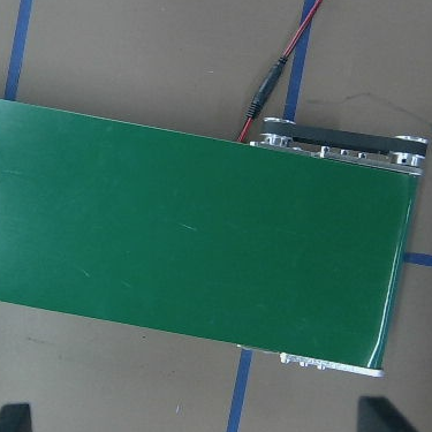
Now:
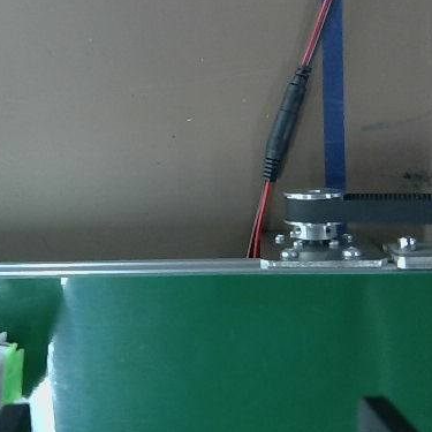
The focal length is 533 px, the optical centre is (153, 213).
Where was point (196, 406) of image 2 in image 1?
[197, 217]
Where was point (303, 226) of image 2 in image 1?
[271, 136]
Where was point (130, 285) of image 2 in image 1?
[177, 139]
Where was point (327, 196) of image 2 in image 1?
[287, 122]
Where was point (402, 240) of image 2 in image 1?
[323, 147]
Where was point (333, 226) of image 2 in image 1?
[286, 139]
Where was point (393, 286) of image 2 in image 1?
[315, 166]
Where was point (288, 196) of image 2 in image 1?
[266, 119]
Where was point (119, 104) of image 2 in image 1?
[171, 52]
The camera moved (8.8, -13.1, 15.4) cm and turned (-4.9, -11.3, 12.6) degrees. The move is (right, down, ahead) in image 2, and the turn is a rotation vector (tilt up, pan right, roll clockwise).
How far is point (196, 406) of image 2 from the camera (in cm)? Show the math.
In image 1: (197, 217)
Lens distortion: small
Corrected for the turn = (197, 217) rotated by (4.9, 11.3, -12.6) degrees = (300, 149)
Disparity in y = 149 − 406 = -257 px
Pixels from centre = 149 − 213 = -64 px
Depth = (focal length × move down − pixels from centre × move ahead) / disparity = (533 × (-13.1) − (-64) × 15.4) / (-257) = (-6982.3 − (-985.6)) / (-257) = -5996.7 / (-257) = 23.3 cm
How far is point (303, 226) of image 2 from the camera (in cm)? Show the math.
In image 1: (271, 136)
Lens distortion: small
Corrected for the turn = (271, 136) rotated by (4.9, 11.3, -12.6) degrees = (363, 44)
Disparity in y = 44 − 226 = -182 px
Pixels from centre = 44 − 213 = -169 px
Depth = (focal length × move down − pixels from centre × move ahead) / disparity = (533 × (-13.1) − (-169) × 15.4) / (-182) = (-6982.3 − (-2602.6)) / (-182) = -4379.7 / (-182) = 24.1 cm
